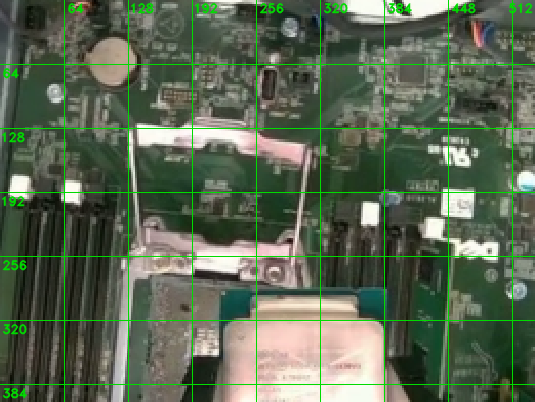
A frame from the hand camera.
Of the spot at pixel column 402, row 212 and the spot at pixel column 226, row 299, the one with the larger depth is the spot at pixel column 402, row 212.
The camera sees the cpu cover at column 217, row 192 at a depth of 24.3 cm.
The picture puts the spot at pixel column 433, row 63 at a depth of 24.0 cm.
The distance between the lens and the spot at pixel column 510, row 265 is 24.0 cm.
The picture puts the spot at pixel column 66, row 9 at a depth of 24.3 cm.
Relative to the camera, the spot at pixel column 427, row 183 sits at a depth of 24.1 cm.
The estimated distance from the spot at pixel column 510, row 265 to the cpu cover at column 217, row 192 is 12.2 cm.
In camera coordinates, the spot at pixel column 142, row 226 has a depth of 23.6 cm.
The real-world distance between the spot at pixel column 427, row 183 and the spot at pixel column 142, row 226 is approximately 11.6 cm.
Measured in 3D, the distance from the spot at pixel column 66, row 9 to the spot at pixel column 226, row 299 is 15.2 cm.
